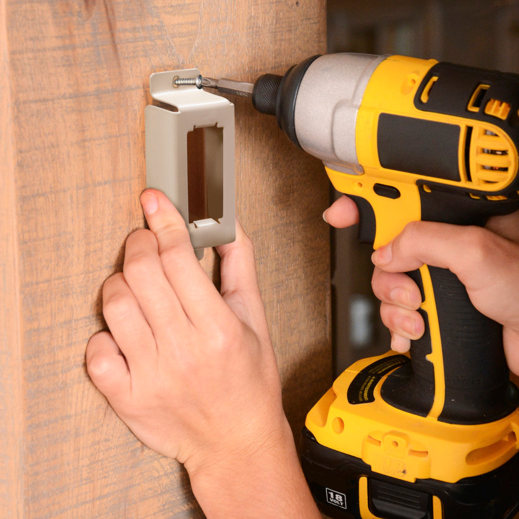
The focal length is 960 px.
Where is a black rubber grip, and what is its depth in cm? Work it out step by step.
Position in the image: (266, 93)
Edges: (262, 113), (270, 74)
Apparent size = sqrt((270 - 262)**2 + (113 - 74)**2) = 40 px
True size ~ 2.2 cm
Depth = focal length * true size / apparent size = 960 * 2.2 / 40 = 52.8 cm
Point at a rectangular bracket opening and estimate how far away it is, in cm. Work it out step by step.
Position in the image: (205, 174)
Edges: (203, 219), (206, 127)
Apparent size = sqrt((206 - 203)**2 + (219 - 127)**2) = 92 px
True size ~ 5.0 cm
Depth = focal length * true size / apparent size = 960 * 5.0 / 92 = 52.2 cm
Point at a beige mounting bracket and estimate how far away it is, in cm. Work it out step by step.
Position in the image: (193, 155)
Edges: (172, 72), (214, 245)
Apparent size = sqrt((214 - 172)**2 + (245 - 72)**2) = 178 px
True size ~ 9.1 cm
Depth = focal length * true size / apparent size = 960 * 9.1 / 178 = 49.1 cm
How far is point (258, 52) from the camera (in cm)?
54.3
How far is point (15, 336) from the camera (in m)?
0.461
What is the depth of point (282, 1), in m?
0.551
